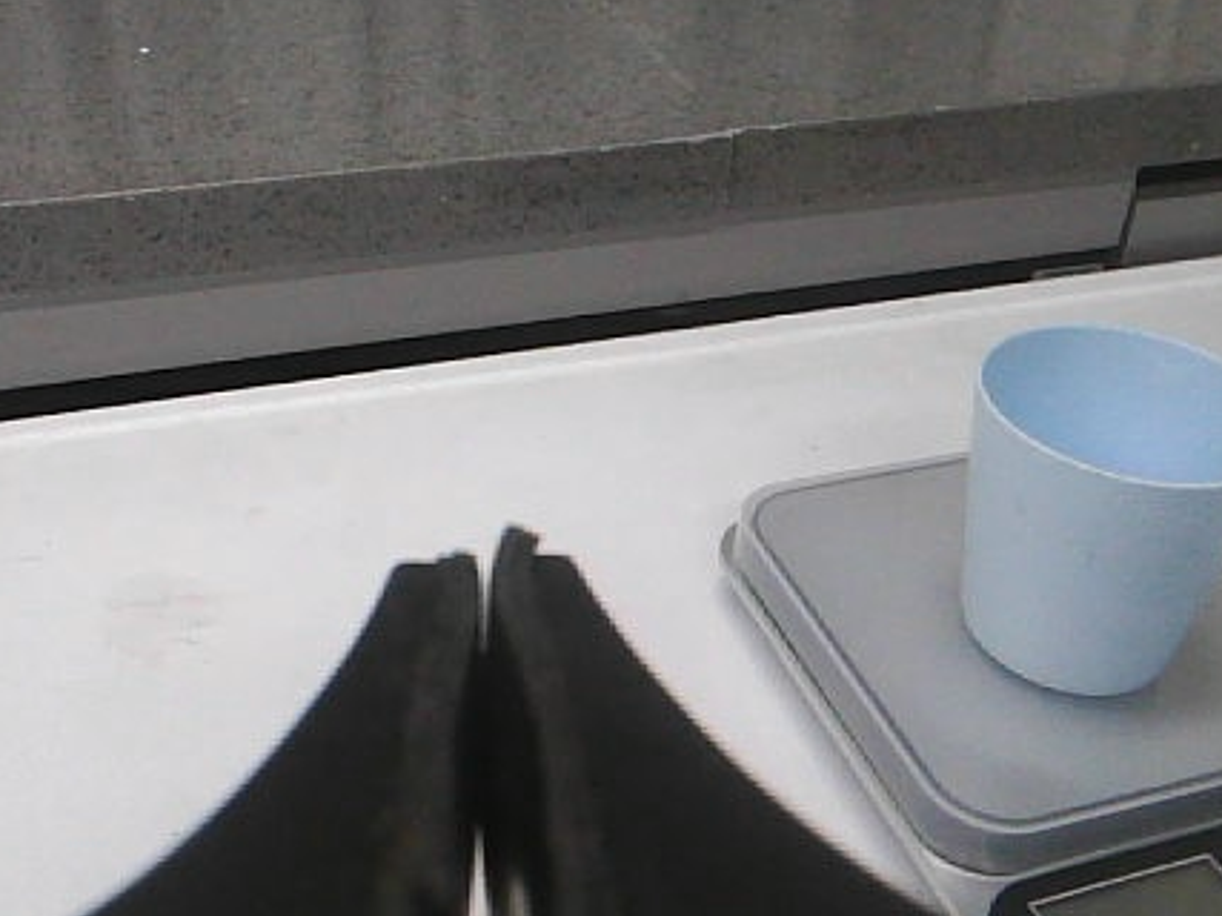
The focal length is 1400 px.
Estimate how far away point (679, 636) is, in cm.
46.2
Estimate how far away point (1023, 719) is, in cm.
38.4
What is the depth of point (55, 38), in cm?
68.0
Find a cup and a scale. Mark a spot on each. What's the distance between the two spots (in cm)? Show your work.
Cup: at (1054, 582), depth ~ 37.0 cm
Scale: at (1174, 840), depth ~ 37.0 cm
Offset across the image ~ 7.4 cm
Depth offset = 37.0 - 37.0 = 0.0 cm
Distance = sqrt(offset across the image**2 + depth offset**2) = sqrt(7.4**2 + 0.0**2) = 7.4 cm
